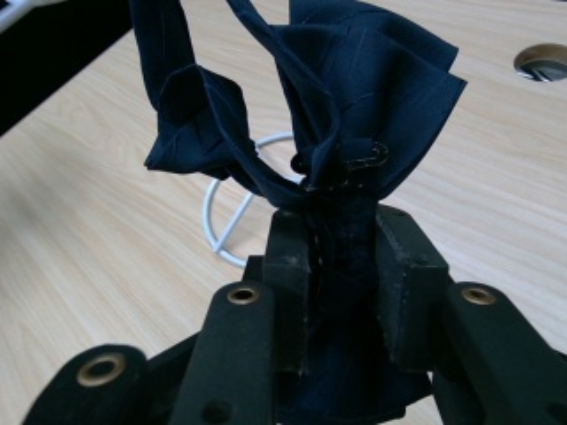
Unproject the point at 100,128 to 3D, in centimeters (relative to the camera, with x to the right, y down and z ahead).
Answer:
(-22.3, -10.3, 48.1)

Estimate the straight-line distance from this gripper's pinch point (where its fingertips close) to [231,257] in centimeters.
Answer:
20.5

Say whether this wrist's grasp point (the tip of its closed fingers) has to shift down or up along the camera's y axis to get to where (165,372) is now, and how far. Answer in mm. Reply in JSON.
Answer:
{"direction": "down", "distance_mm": 21}

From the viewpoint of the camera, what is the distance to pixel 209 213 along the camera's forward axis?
0.344 meters

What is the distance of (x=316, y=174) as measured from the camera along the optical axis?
0.090 meters

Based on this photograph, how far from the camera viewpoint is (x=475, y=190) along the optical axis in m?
0.273

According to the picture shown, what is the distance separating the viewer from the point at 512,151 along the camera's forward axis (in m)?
0.280

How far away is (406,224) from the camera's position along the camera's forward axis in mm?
91

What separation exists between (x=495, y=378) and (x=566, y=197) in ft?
0.847

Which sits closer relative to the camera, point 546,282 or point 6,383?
point 546,282

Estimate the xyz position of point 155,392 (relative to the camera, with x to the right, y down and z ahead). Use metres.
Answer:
(-0.021, 0.029, 0.063)

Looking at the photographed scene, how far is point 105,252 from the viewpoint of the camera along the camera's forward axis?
0.364 meters

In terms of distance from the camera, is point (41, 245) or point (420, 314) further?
point (41, 245)

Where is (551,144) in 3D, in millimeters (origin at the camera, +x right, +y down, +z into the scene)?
(198, -50, 272)

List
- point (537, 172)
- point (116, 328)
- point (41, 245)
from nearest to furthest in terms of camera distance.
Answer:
point (537, 172) < point (116, 328) < point (41, 245)

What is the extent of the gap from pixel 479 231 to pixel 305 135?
208 millimetres

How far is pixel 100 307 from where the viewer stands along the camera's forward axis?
0.332 m

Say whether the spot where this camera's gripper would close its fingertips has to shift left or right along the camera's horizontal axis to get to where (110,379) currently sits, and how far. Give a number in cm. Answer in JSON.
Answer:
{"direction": "left", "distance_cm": 4.0}

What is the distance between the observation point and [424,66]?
89 mm

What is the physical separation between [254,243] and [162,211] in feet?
0.356

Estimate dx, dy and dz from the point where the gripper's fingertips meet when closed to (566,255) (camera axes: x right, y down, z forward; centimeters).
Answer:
(16.2, 2.1, 11.9)

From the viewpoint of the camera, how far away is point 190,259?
0.325 meters

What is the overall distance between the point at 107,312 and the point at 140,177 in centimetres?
14.2

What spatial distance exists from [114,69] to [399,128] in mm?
558

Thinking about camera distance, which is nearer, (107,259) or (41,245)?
(107,259)

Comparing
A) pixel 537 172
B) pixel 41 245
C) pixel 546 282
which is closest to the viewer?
pixel 546 282

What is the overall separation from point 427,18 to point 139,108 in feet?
1.124
